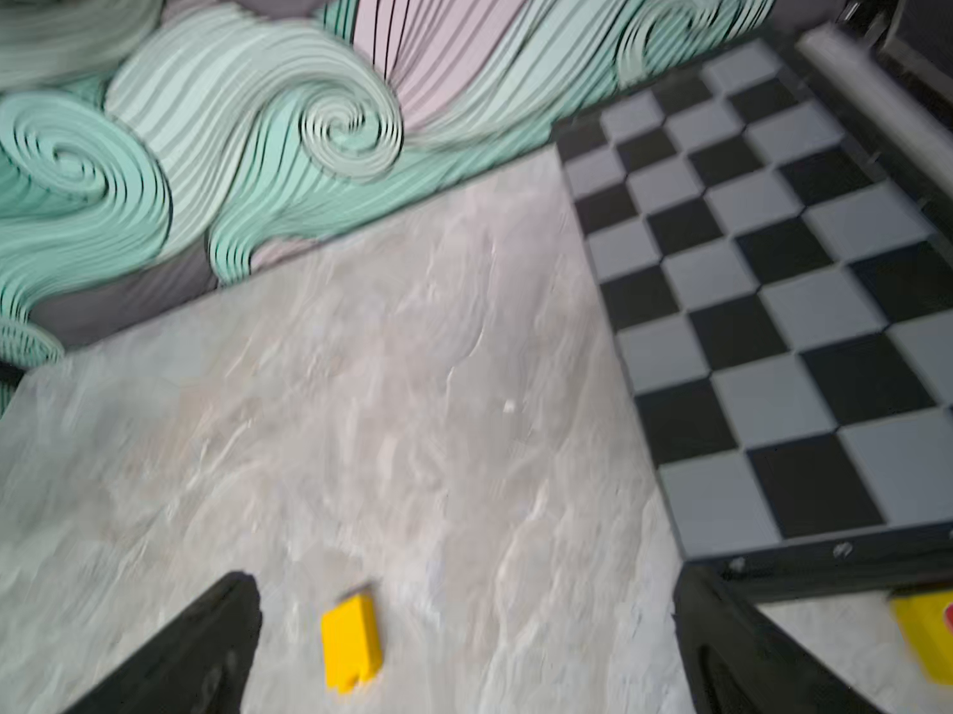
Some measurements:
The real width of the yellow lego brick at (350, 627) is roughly 4 centimetres.
